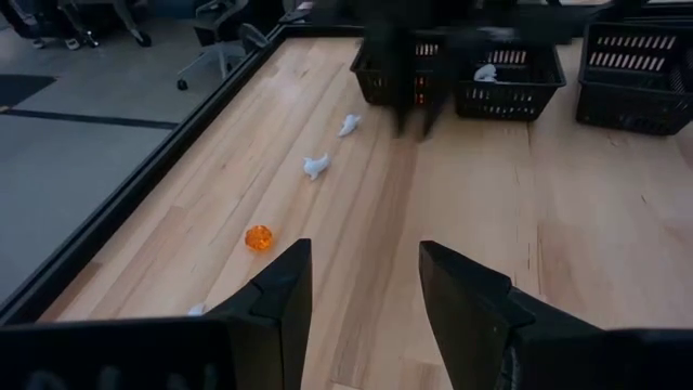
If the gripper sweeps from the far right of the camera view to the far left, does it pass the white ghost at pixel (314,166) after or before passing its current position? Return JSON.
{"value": "after"}
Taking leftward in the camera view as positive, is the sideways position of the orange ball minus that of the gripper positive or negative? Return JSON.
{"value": "positive"}
